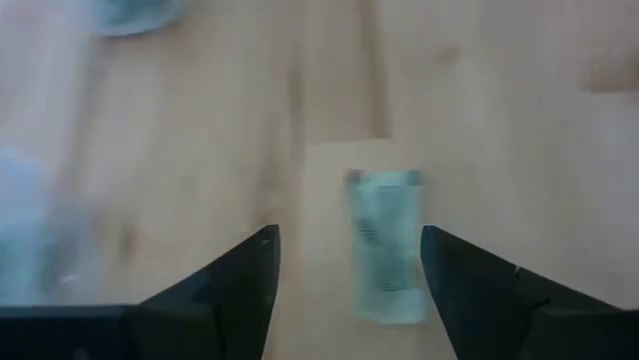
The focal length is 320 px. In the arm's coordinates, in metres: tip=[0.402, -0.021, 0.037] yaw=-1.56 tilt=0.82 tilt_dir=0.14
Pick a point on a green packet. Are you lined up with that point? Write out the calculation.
Green packet: at (384, 193)
Where the gripper would land if lowered straight down: (356, 258)
Error right in the picture ≈ 0.014 m
Error up in the picture ≈ 0.027 m
Picture right, in the arm's axes = (cos(yaw), sin(yaw)) = (cos(-1.56), sin(-1.56)) = (0.011, -1.000)
Picture up, in the arm's axes = (-sin(yaw), cos(yaw)) = (1.000, 0.011)
Move = error right * picture right + error up * picture up = 0.014 * (0.011, -1.000) + 0.027 * (1.000, 0.011) = (0.027, -0.014) m
Goal = tip + move = (0.402, -0.021) + (0.027, -0.014) = (0.429, -0.035) m
Length of the move = sqrt(0.027^2 + (-0.014)^2) = 0.030 m
Lined up (within 0.02 m)? 0.030 >= 0.02, so no
